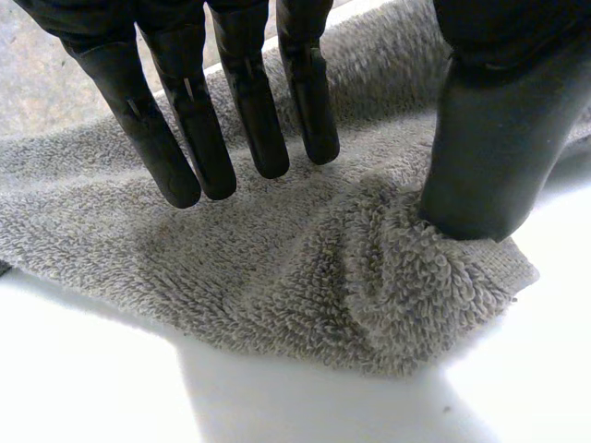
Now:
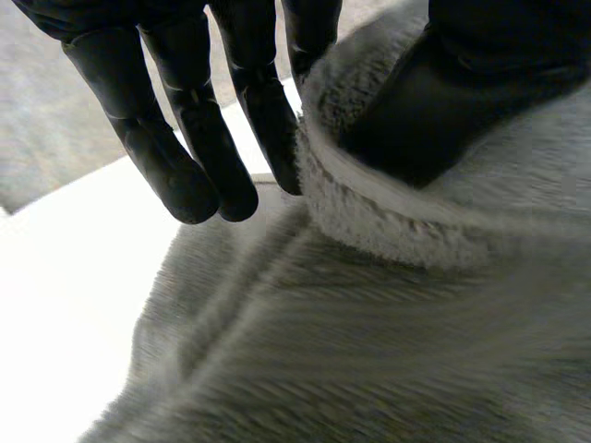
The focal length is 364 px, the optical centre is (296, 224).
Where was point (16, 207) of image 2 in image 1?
out of view
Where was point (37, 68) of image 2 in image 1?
out of view
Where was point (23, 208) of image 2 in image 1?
out of view
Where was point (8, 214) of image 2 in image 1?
out of view
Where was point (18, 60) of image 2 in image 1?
out of view
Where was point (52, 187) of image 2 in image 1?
out of view
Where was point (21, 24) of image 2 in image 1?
out of view
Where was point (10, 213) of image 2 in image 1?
out of view
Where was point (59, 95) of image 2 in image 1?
out of view
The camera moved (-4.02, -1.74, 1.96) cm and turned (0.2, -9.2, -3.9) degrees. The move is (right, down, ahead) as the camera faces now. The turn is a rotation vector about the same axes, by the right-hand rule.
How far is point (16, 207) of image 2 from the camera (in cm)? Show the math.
Same point in image 1: out of view, so can't triangulate
Estimated depth ~ 63.1 cm
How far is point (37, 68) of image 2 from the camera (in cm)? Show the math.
Same point in image 1: out of view, so can't triangulate
Estimated depth ~ 56.3 cm
